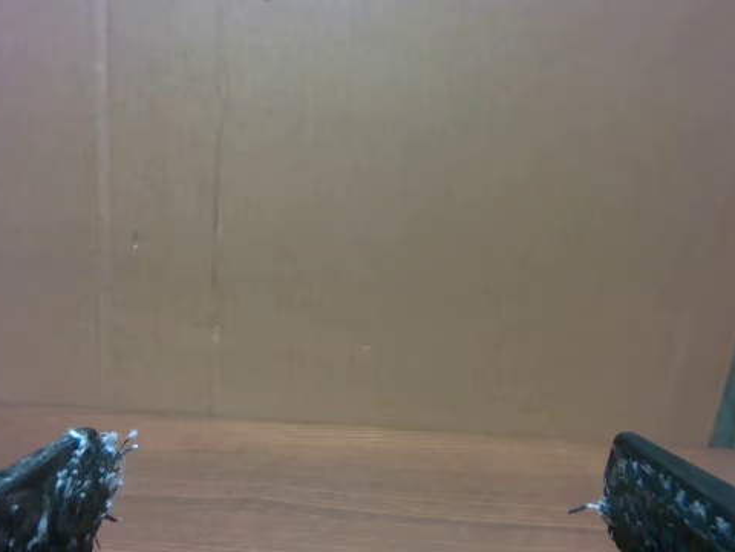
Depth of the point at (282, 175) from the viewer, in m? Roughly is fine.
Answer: It's 0.59 m away.
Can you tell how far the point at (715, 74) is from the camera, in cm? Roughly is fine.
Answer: Roughly 56 cm.
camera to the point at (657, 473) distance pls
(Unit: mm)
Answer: I'd say 78 mm.
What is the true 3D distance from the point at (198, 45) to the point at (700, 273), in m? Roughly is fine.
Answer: Straight line: 0.66 m.
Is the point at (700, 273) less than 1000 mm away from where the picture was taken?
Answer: Yes.
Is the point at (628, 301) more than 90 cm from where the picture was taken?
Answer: No.
